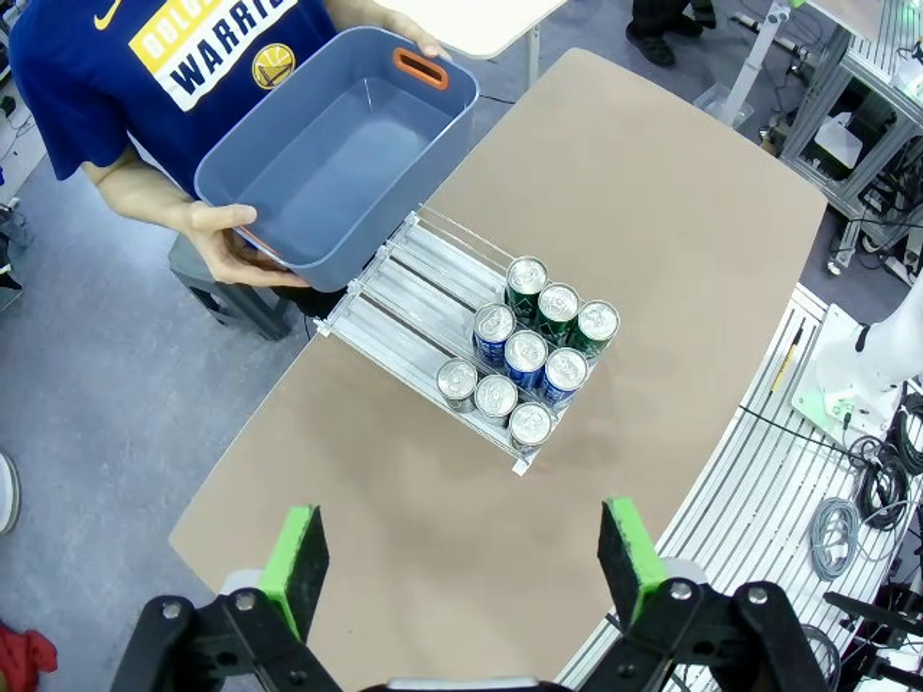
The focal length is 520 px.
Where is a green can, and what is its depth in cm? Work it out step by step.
Position in the image: (558, 302)
Edges: (538, 309), (576, 318)
Size in pixels = sqrt((576 - 538)^2 + (318 - 309)^2) = 39 px
True size ≈ 4.7 cm
Depth = focal length * true size / size in pixels = 520 * 4.7 / 39 = 62.7 cm
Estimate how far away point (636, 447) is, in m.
0.71
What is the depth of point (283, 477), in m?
0.73
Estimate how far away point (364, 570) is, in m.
0.69
